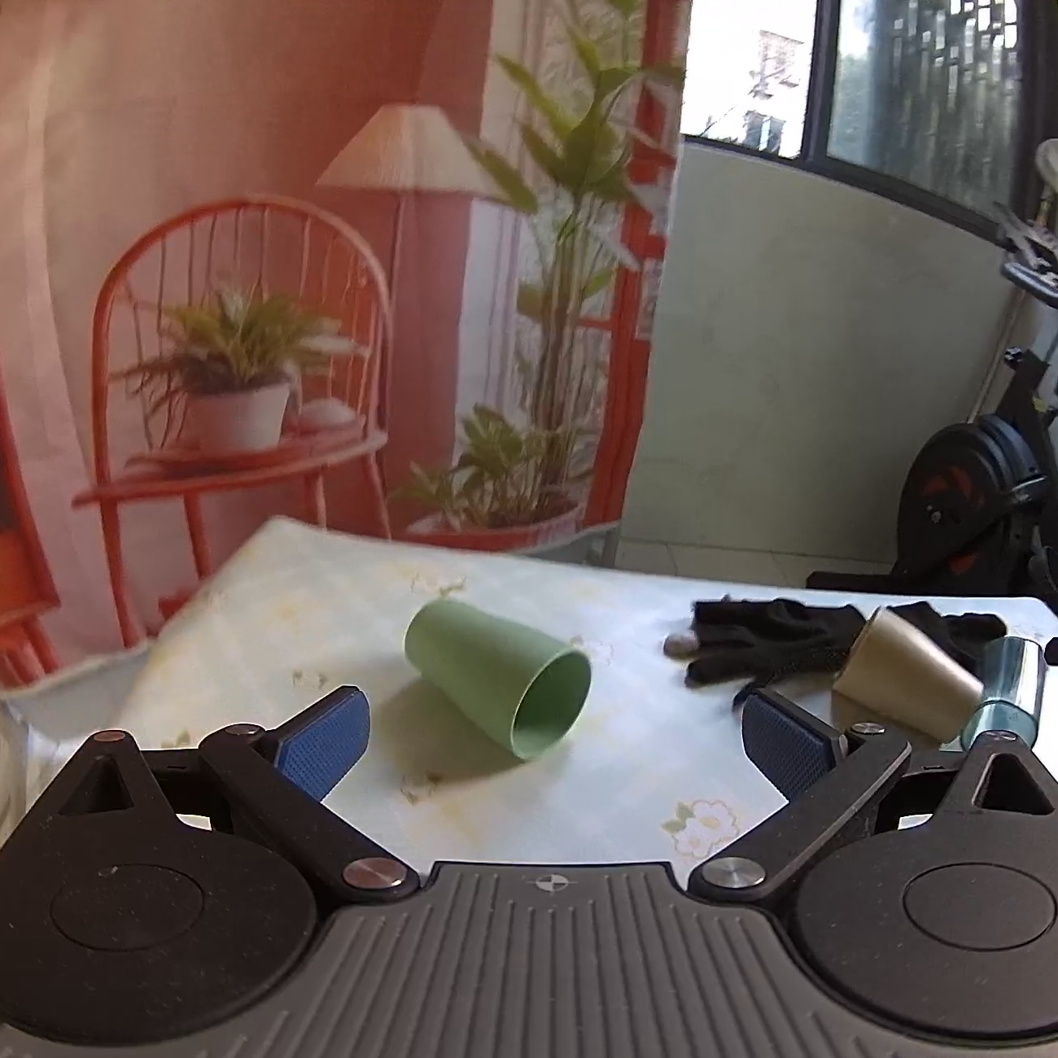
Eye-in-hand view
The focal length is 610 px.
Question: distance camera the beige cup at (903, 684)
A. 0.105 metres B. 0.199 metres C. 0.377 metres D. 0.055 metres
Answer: C

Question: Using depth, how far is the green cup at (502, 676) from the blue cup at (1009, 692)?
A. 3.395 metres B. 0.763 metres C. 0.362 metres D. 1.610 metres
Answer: C

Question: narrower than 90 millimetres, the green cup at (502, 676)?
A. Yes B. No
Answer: A

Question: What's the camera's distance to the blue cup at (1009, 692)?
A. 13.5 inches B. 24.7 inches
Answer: A

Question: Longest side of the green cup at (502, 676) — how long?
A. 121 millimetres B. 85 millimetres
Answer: A

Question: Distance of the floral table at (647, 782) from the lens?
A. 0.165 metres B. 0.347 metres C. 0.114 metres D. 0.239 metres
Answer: B

